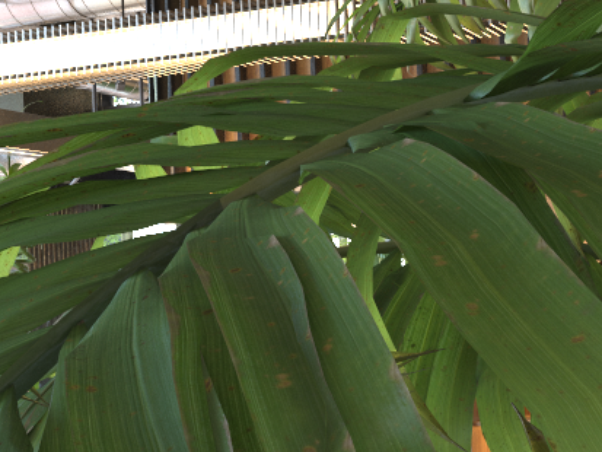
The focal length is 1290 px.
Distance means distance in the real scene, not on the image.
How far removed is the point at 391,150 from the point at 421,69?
405 centimetres

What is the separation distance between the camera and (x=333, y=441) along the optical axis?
31cm

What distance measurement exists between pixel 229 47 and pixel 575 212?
3161 millimetres

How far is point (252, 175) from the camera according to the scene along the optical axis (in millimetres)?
532

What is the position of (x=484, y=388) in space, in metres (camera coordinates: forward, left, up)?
(1.02, -0.15, -0.13)

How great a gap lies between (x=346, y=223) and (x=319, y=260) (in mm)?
866

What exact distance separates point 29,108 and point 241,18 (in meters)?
7.85

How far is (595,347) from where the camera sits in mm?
316

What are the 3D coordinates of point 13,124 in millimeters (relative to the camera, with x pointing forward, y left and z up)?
(631, 132, 47)

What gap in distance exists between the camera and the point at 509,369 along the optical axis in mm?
313

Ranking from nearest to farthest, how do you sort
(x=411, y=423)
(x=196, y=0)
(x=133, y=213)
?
1. (x=411, y=423)
2. (x=133, y=213)
3. (x=196, y=0)

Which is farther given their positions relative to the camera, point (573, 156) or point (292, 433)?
point (573, 156)

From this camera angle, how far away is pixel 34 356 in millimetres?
428

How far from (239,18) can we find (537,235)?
3.28m

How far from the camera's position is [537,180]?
470 millimetres

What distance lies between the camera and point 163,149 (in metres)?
0.57

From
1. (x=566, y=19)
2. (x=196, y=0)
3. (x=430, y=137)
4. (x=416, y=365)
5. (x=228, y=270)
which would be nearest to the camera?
(x=228, y=270)

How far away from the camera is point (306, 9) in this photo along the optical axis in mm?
3483

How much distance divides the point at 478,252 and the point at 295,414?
0.25ft

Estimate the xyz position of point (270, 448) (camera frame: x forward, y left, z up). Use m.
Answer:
(0.30, 0.01, -0.05)

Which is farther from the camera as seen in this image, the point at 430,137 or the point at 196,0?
the point at 196,0

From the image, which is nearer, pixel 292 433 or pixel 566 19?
pixel 292 433

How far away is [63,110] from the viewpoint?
37.8 ft
